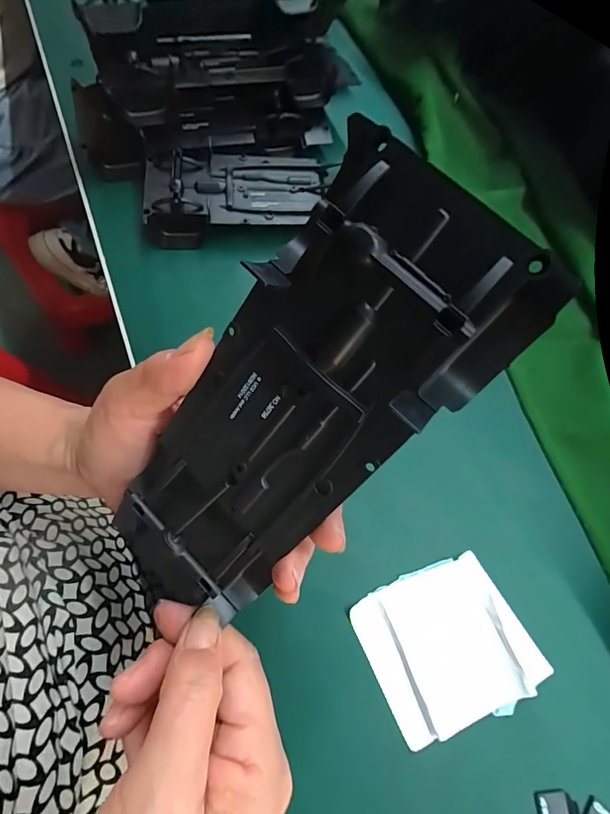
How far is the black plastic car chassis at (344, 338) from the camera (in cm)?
13.7
